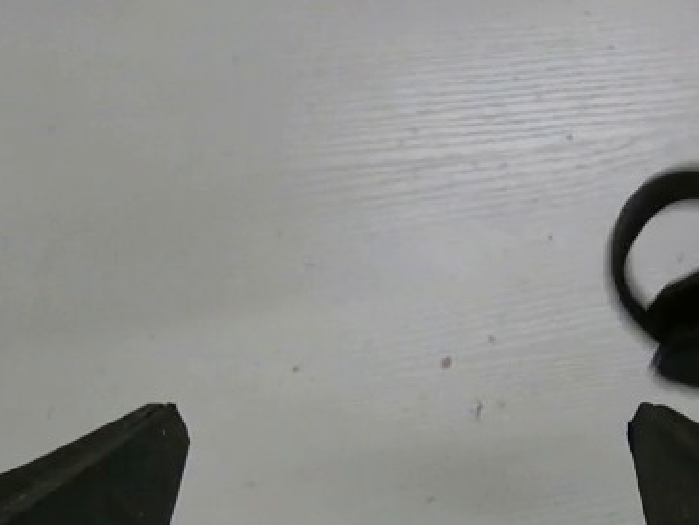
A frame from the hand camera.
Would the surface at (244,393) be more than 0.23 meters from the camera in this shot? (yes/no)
Yes
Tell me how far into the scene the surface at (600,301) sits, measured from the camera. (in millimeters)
355
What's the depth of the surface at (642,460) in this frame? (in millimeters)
138
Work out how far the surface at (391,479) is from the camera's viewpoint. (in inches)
13.5
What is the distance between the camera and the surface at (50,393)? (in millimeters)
346
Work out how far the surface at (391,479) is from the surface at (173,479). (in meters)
0.212
